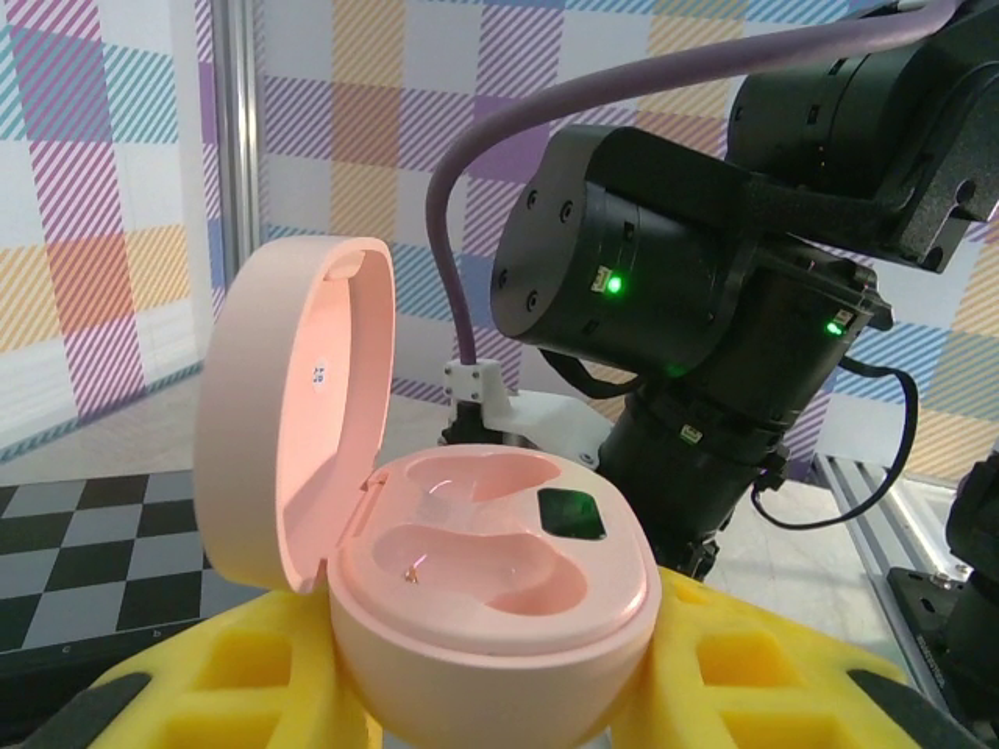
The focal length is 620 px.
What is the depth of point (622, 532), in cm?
8.0
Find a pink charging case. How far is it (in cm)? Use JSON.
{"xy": [490, 628], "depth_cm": 5.8}
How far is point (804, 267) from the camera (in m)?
0.20
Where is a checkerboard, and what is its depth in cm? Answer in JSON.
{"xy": [102, 554], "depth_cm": 36.3}
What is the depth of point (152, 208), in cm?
66.5
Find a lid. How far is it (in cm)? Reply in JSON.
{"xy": [269, 344], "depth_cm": 6.0}
